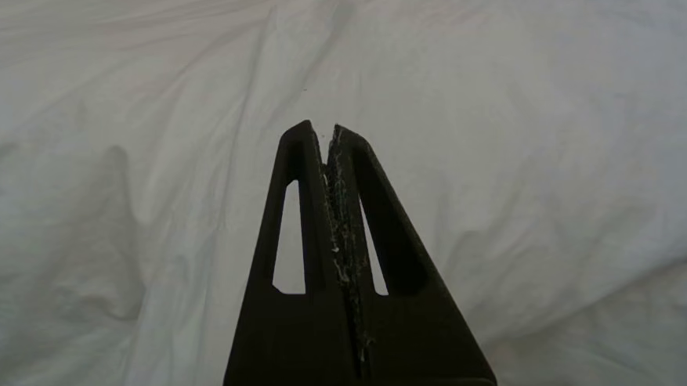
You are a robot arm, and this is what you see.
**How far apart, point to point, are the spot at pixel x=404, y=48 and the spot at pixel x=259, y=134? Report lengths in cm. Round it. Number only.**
13

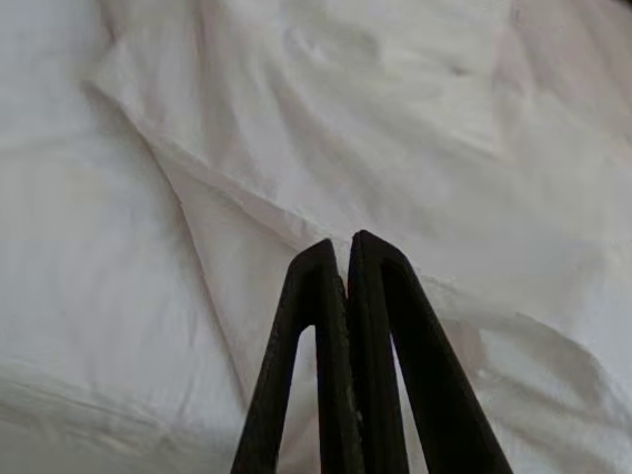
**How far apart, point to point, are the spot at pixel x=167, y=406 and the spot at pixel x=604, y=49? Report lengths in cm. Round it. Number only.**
168

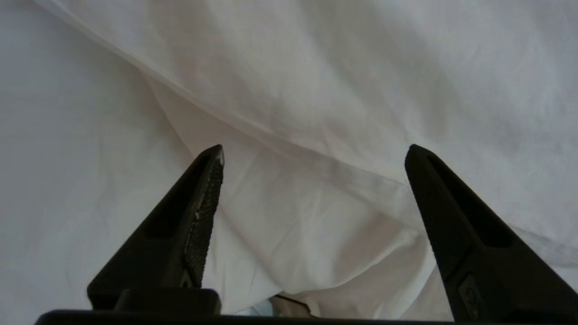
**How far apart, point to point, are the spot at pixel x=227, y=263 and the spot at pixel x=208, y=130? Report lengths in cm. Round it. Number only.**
10

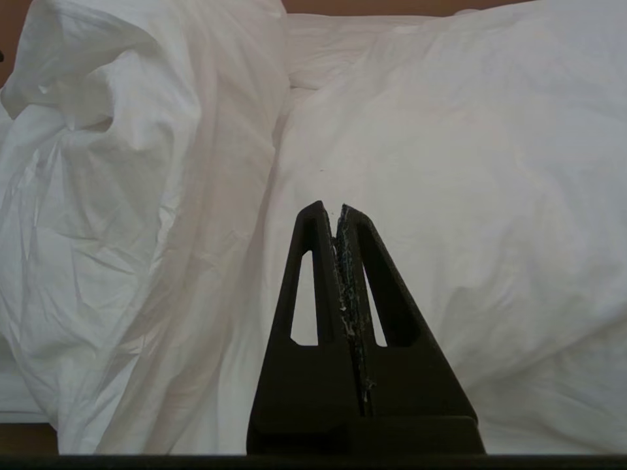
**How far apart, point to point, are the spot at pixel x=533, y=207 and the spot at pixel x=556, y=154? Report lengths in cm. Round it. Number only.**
6

